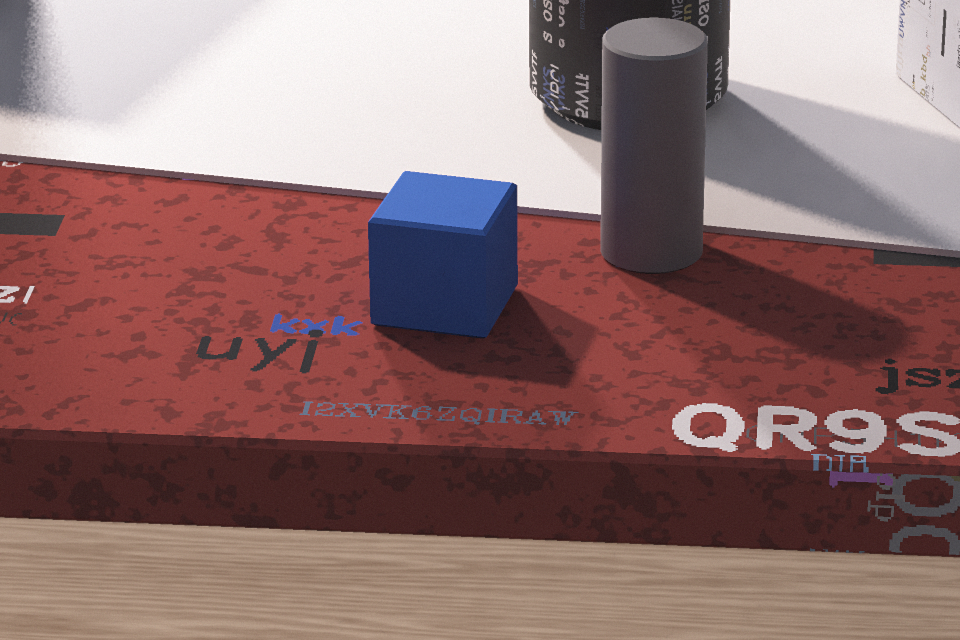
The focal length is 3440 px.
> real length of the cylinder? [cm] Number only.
7.3
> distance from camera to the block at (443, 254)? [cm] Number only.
95.0
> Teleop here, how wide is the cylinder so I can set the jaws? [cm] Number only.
2.9
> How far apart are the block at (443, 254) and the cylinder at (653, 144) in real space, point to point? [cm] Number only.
7.2
